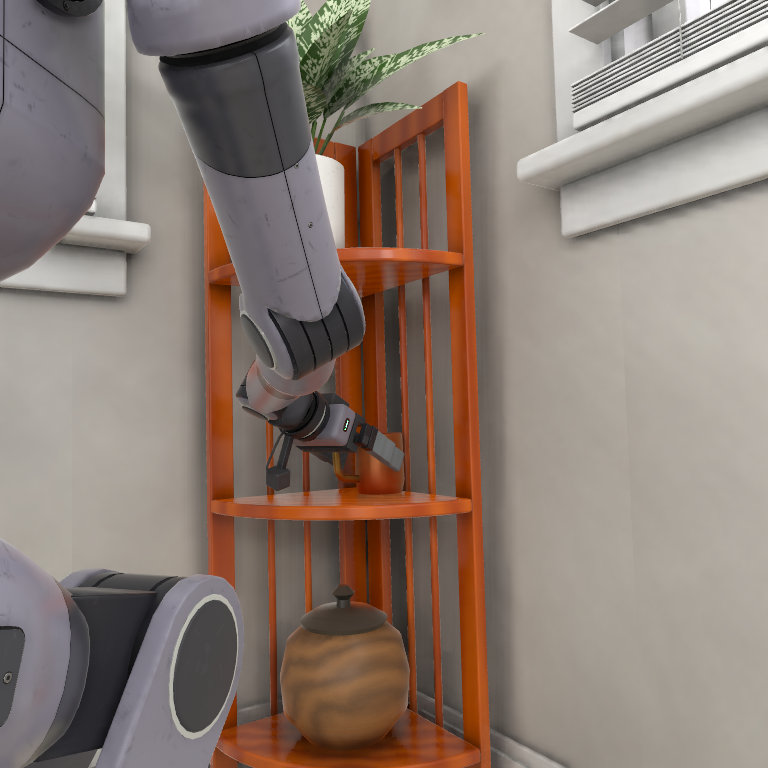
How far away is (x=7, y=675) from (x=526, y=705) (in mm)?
746

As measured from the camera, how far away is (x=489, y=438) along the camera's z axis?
92.9 cm

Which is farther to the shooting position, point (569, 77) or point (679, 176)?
point (569, 77)

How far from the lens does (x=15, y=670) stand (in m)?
0.27

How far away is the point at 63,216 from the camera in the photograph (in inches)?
16.25

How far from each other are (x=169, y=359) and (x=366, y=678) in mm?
512

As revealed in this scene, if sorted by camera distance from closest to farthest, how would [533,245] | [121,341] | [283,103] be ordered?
[283,103], [533,245], [121,341]

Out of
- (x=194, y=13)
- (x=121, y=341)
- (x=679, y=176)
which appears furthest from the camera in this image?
(x=121, y=341)

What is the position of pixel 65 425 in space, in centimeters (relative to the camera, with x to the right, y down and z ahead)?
(-42.0, 5.5, 89.6)

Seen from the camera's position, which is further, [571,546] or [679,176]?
[571,546]

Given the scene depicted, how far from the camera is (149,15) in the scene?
0.36 m

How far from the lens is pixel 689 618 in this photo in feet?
2.25

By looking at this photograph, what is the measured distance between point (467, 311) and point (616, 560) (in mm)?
357

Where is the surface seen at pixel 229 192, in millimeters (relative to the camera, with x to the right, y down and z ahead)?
(-99, -123, 437)

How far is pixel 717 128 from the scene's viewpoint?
648 millimetres

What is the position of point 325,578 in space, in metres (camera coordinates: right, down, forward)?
(-0.095, 0.315, 1.099)

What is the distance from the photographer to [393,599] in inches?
43.79

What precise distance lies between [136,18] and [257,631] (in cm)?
87.9

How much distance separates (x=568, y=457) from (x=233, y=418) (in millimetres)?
499

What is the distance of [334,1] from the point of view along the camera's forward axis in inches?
34.36

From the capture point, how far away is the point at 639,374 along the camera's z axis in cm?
73.6

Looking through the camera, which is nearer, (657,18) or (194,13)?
(194,13)

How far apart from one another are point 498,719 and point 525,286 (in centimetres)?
57.7
